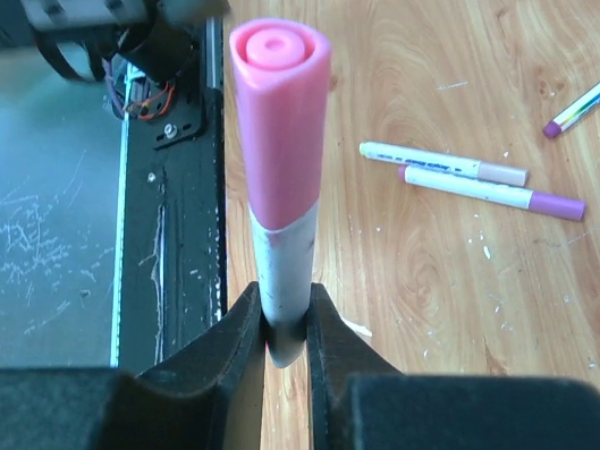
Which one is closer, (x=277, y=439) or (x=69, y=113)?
(x=277, y=439)

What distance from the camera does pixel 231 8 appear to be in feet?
1.567

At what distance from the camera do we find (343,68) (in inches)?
15.30

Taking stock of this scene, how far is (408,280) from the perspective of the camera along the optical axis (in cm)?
31.1

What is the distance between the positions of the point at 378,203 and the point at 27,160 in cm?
48.4

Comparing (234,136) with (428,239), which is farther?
(234,136)

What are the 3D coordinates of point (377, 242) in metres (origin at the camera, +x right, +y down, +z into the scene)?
(0.058, 0.013, 0.330)

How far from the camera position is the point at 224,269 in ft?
1.287

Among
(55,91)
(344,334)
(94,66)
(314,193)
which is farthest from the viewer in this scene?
(55,91)

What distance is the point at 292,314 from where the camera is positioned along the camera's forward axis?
0.109 m

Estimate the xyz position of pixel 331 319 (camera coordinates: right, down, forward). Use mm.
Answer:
(8, 23, 109)

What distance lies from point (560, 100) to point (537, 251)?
106 millimetres

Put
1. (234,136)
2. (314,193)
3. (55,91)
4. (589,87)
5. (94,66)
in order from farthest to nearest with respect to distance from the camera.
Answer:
(55,91), (234,136), (94,66), (589,87), (314,193)

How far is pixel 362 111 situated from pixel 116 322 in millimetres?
304

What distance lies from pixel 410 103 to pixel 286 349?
0.277 metres

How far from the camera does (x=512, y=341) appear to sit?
0.270 m

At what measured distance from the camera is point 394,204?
0.332 m

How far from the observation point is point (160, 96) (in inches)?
18.76

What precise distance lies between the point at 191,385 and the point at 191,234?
360 millimetres

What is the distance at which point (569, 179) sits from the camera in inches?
11.04

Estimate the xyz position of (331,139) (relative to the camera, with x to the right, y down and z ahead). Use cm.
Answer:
(2.7, -7.1, 37.3)

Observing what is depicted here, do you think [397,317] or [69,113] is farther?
[69,113]

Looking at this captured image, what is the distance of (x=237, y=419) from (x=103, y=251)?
435mm
